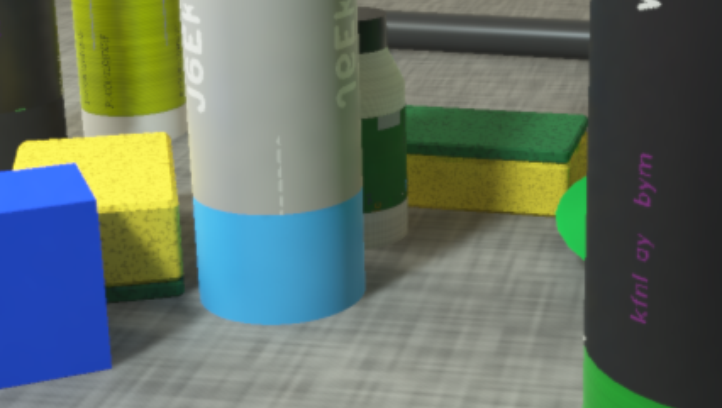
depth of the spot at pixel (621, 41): 30.4 cm
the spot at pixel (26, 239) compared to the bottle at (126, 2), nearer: The spot at pixel (26, 239)
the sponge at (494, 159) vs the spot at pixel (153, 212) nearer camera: The spot at pixel (153, 212)
